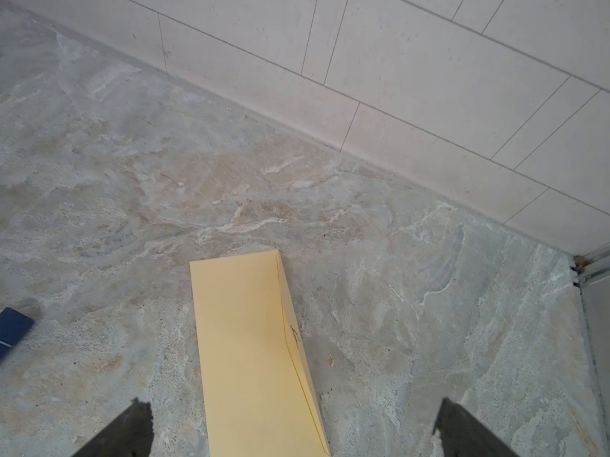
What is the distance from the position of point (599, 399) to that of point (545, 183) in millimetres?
299

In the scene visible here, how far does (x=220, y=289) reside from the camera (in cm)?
32.8

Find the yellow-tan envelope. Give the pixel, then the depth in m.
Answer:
(253, 371), 0.291 m

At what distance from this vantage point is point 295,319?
0.328 meters

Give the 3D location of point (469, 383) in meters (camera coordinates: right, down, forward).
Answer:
(0.195, 0.174, 0.339)

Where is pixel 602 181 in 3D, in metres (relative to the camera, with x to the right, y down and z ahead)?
(0.409, -0.058, 0.426)

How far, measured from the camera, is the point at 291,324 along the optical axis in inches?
12.69

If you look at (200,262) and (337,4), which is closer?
(200,262)

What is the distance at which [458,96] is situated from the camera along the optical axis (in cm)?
41.7

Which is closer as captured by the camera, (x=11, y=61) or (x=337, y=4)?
(x=337, y=4)

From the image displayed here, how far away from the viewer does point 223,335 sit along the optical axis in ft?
0.992

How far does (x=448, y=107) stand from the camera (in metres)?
0.430

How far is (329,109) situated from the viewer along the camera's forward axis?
0.490 m

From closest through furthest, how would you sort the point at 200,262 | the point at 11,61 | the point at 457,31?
the point at 200,262, the point at 457,31, the point at 11,61

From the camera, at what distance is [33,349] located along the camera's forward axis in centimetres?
25.6

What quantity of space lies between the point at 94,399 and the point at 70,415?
20 millimetres

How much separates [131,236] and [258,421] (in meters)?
0.242

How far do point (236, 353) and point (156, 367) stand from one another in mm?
78
